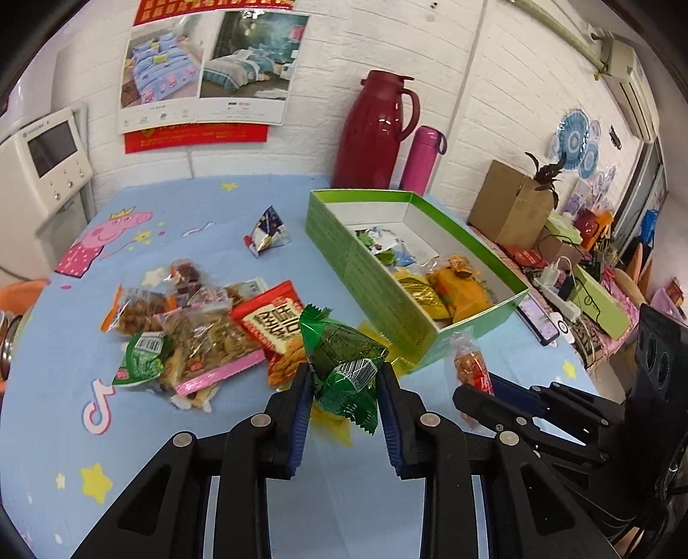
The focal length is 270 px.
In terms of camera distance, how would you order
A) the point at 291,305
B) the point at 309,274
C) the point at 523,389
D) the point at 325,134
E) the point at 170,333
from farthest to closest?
1. the point at 325,134
2. the point at 309,274
3. the point at 291,305
4. the point at 170,333
5. the point at 523,389

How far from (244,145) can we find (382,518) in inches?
27.05

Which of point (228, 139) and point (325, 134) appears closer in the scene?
point (228, 139)

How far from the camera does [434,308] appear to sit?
30.1 centimetres

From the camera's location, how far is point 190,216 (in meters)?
0.390

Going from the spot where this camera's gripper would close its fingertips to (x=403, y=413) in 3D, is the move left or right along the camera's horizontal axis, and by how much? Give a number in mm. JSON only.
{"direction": "right", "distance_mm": 20}

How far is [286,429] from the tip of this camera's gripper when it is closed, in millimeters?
57

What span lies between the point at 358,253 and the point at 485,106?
70.2cm

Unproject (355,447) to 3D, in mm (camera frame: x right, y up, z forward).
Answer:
(8, -119, 194)

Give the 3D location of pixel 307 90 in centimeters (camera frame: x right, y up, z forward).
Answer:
(-8.5, 47.4, 44.9)

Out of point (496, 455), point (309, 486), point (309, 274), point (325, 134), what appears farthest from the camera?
point (325, 134)

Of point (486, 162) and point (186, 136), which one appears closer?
point (186, 136)

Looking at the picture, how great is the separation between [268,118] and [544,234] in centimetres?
97.5

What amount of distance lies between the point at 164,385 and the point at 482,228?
92.3 centimetres

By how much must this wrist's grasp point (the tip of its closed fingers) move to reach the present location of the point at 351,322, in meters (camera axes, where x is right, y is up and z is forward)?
(0.007, 0.012, 0.162)

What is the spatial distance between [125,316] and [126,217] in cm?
33.2

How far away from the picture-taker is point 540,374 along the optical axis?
0.942 feet

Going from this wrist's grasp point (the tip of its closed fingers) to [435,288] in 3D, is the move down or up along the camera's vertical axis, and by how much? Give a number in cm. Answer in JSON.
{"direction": "up", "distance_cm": 5.2}

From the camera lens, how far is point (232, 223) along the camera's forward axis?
393mm

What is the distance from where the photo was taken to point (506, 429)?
0.382 ft

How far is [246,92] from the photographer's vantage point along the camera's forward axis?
0.397m

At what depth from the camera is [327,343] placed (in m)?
0.108

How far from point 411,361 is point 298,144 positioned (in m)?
0.553

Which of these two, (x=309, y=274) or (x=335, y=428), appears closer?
(x=335, y=428)

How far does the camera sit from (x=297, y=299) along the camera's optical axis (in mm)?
264

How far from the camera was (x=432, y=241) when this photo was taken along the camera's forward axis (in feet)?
1.466

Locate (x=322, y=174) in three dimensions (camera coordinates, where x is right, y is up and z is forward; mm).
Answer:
(-59, 326, 619)
